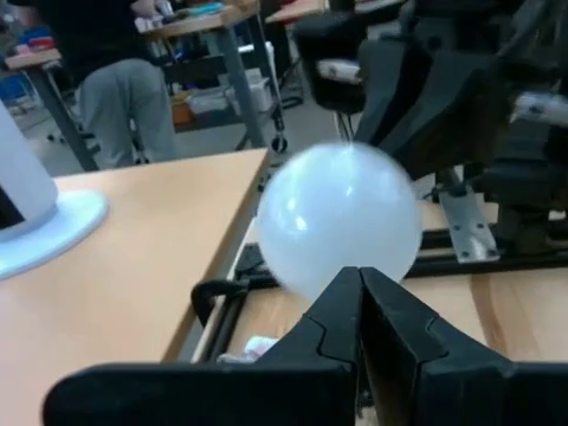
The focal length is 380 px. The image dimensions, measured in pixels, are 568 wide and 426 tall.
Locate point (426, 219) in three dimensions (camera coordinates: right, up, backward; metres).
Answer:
(0.211, -0.010, -0.549)

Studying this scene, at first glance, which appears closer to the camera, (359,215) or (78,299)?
(359,215)

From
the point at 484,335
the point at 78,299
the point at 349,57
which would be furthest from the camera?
the point at 78,299

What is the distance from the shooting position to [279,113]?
2.88m

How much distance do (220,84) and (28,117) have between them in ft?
6.90

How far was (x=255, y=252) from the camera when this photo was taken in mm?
563

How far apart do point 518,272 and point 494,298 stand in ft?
0.18

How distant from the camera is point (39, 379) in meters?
0.48

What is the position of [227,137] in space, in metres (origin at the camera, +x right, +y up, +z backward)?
(-0.398, 0.544, -2.843)

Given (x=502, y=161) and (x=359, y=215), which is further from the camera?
(x=502, y=161)

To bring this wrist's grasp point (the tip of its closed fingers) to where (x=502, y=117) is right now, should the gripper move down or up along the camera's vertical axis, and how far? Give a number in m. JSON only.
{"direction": "up", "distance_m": 0.064}

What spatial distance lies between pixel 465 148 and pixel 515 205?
0.930 feet

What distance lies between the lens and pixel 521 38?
0.555 feet

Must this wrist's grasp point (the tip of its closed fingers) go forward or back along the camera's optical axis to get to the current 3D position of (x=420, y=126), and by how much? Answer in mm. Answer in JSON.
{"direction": "forward", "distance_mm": 56}

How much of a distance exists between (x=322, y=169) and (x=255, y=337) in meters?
0.35

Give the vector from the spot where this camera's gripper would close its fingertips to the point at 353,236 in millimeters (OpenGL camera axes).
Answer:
(3, 12, -28)

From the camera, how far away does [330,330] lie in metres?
0.07

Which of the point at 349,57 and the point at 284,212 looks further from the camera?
the point at 349,57

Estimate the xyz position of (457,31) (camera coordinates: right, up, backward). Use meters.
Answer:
(0.085, 0.090, -0.181)

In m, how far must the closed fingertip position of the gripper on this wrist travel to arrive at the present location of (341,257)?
0.03

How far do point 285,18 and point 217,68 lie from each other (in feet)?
3.97

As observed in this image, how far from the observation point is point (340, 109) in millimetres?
257

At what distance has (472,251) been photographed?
453 mm

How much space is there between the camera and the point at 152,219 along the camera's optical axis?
763 millimetres

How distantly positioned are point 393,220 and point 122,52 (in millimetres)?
2243

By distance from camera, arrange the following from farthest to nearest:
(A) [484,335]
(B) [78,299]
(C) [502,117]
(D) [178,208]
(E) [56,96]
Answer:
(E) [56,96], (D) [178,208], (B) [78,299], (A) [484,335], (C) [502,117]

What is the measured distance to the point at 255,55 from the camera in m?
2.50
